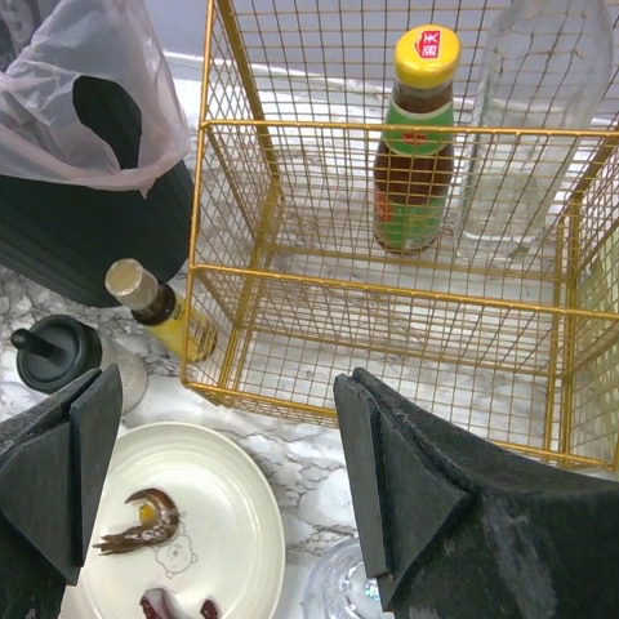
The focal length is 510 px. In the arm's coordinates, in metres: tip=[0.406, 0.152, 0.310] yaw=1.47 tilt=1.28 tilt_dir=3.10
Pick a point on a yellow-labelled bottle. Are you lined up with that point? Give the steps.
Yellow-labelled bottle: pixel (159, 308)
Going straight down, the gripper lands at: (326, 473)
Gap right in the image ≈ -0.102 m
Gap up in the image ≈ 0.108 m
Image right, in the arm's axes = (cos(yaw), sin(yaw)) = (cos(1.47), sin(1.47)) = (0.101, 0.995)
Image up, in the arm's axes = (-sin(yaw), cos(yaw)) = (-0.995, 0.101)
Move = gap right · image right + gap up · image up = -0.102 · (0.101, 0.995) + 0.108 · (-0.995, 0.101) = (-0.118, -0.091) m
New position = tip + move = (0.406, 0.152) + (-0.118, -0.091) = (0.288, 0.061) m
Length of the move = √((-0.118)² + (-0.091)²) = 0.149 m
Lined up (within 0.02 m)? 0.149 ≥ 0.02, so no
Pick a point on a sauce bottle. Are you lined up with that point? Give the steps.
Sauce bottle: pixel (414, 161)
Going straight down, the gripper lands at: (326, 473)
Gap right in the image ≈ 0.083 m
Gap up in the image ≈ 0.166 m
Image right, in the arm's axes = (cos(yaw), sin(yaw)) = (cos(1.47), sin(1.47)) = (0.101, 0.995)
Image up, in the arm's axes = (-sin(yaw), cos(yaw)) = (-0.995, 0.101)
Move = gap right · image right + gap up · image up = 0.083 · (0.101, 0.995) + 0.166 · (-0.995, 0.101) = (-0.157, 0.099) m
New position = tip + move = (0.406, 0.152) + (-0.157, 0.099) = (0.249, 0.251) m
Length of the move = √((-0.157)² + 0.099²) = 0.186 m
Lined up (within 0.02 m)? 0.186 ≥ 0.02, so no
